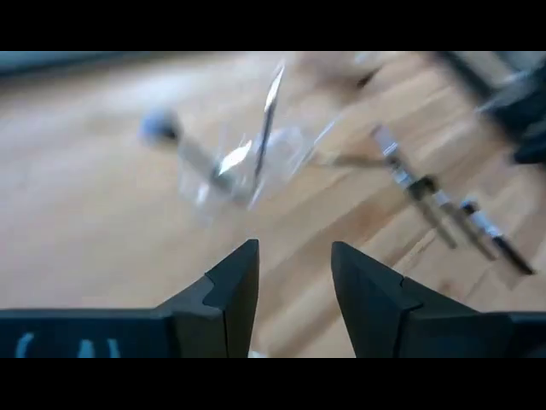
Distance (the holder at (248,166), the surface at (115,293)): 19.7 centimeters.
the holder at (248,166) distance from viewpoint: 34.8 centimeters.
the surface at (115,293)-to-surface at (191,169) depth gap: 7.0 centimeters.
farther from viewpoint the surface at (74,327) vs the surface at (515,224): The surface at (515,224).
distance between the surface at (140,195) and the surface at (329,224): 22.2 centimeters.
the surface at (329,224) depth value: 34.8 centimeters.
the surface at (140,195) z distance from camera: 29.6 centimeters.
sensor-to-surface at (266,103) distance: 39.9 centimeters.
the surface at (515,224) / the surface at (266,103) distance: 44.6 centimeters.
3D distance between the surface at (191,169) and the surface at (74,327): 30.6 centimeters.
